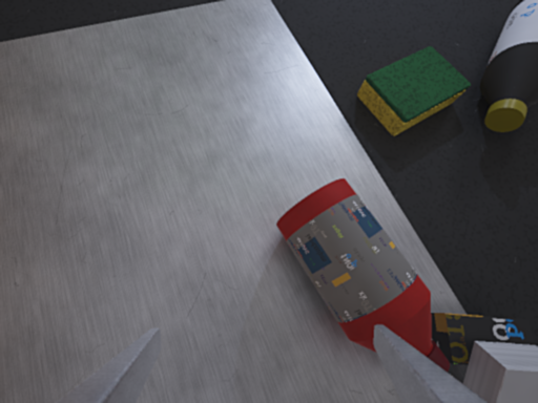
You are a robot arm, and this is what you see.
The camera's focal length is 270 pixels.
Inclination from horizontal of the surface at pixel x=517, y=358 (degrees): 59
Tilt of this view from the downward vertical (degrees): 22
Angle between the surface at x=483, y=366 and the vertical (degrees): 0
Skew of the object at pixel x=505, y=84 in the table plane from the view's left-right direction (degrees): 57
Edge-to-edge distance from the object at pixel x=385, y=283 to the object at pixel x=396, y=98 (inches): 4
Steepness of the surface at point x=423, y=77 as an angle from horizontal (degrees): 0
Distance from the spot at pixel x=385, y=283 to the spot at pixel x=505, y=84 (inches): 10
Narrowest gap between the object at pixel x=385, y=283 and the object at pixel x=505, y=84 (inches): 7
